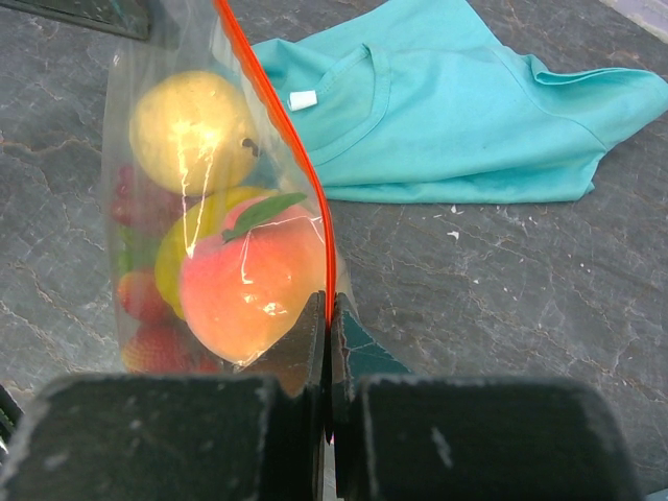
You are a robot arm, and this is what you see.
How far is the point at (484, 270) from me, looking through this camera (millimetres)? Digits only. 360
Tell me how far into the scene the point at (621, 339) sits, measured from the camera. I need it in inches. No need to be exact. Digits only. 14
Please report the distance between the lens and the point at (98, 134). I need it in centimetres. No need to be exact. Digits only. 39
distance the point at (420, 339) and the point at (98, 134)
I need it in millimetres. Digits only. 355
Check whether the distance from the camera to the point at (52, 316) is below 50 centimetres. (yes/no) Yes.
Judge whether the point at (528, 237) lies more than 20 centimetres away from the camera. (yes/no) Yes.
